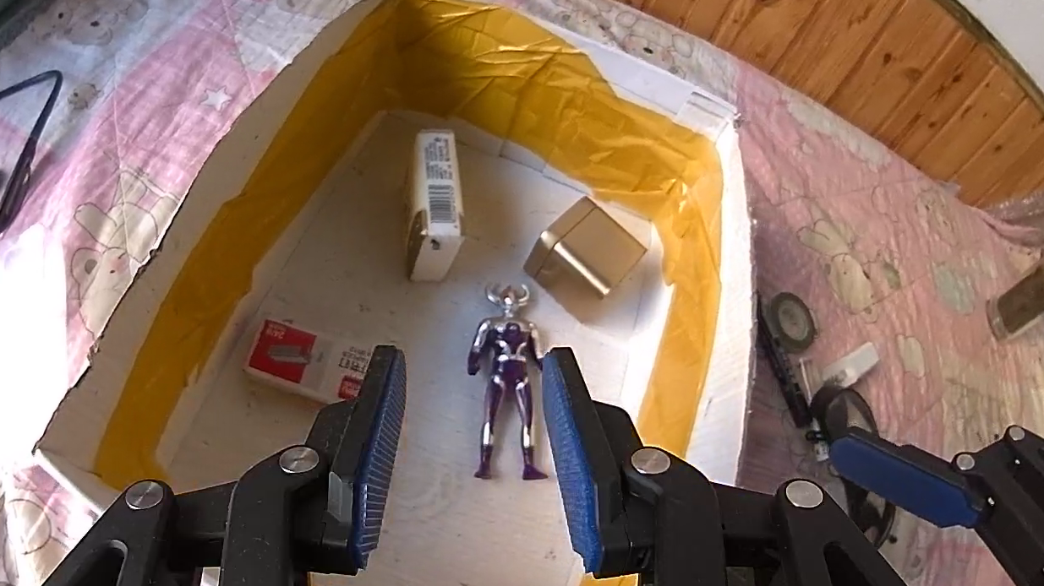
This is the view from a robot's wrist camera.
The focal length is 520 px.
**Question:** If the red-and-white packet located at <305, 362> had to go to where the cardboard box located at <726, 208> is, what would the move be in the camera's left/right, up/down and forward/back directions? I need it in millimetres.
**Answer:** right 219 mm; up 79 mm; back 1 mm

**Question:** one word, left or right: which side of the gold tin located at <587, 255> is the red-and-white packet located at <305, 362> on in the picture?
**Answer:** left

**Question:** left or right: which way does the tall white-and-gold carton located at <436, 204> go to reach the cardboard box located at <726, 208>?
**Answer:** right

